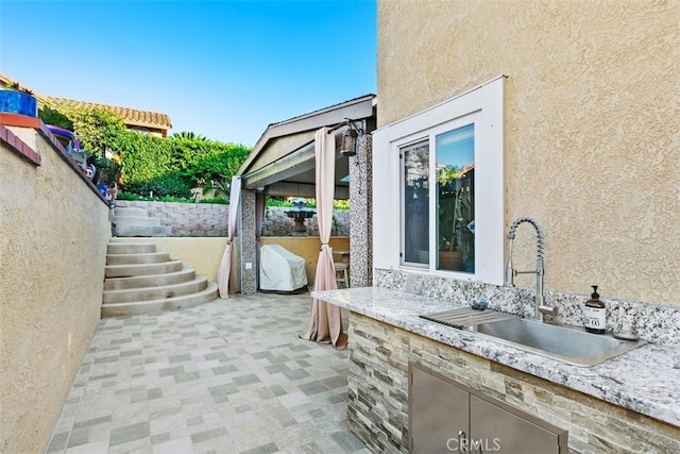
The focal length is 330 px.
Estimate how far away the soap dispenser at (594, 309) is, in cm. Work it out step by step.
Edge pixels: (594, 284), (594, 333)
True size ≈ 25.1 cm
Size in pixels = 333 - 284 = 49 px
Depth = focal length · true size / size in pixels = 330 · 25.1 / 49 = 169.0 cm
